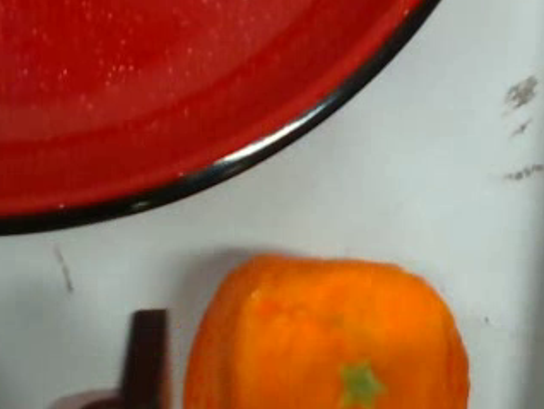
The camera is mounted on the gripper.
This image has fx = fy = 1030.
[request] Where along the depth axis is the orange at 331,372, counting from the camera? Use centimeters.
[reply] 21.1
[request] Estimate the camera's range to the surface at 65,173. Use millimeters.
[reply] 234
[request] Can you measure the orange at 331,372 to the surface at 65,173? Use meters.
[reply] 0.075
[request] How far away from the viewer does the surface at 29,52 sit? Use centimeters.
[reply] 25.0
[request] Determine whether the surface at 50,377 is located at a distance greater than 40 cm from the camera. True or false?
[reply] false
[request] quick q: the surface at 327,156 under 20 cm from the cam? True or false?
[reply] false
